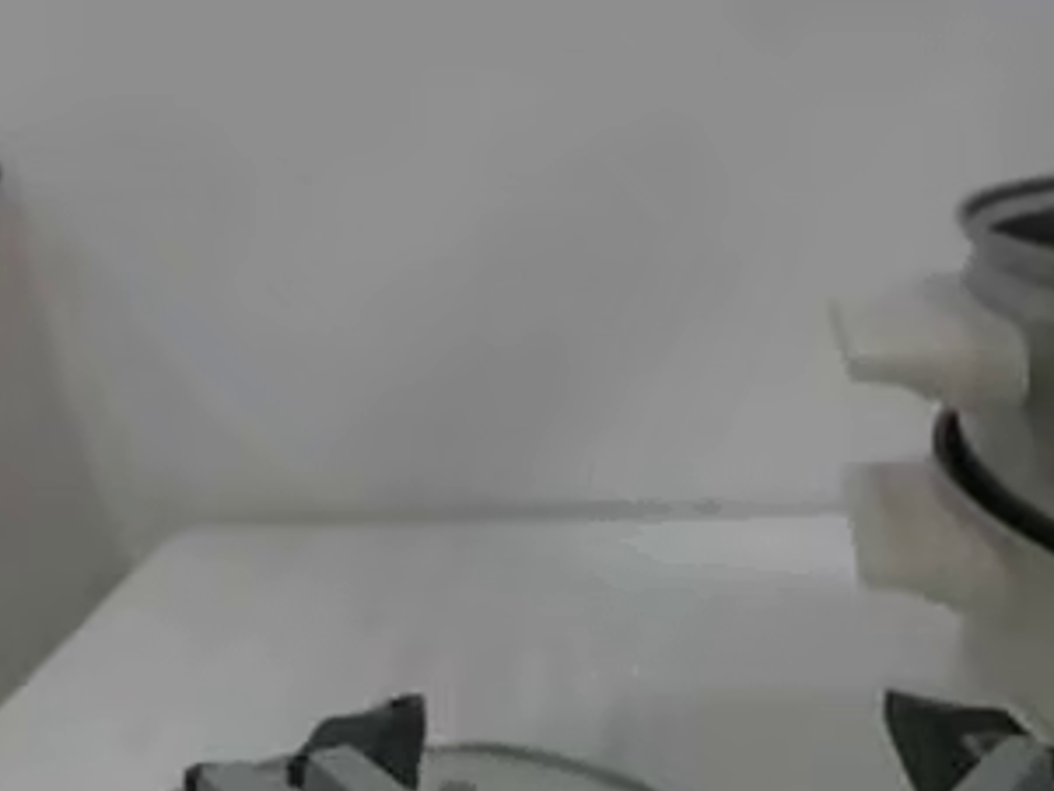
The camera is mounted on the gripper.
Before I do anything, I need to know how wide the white handle near (x=926, y=341) is. Answer: Approx. 1.8 in.
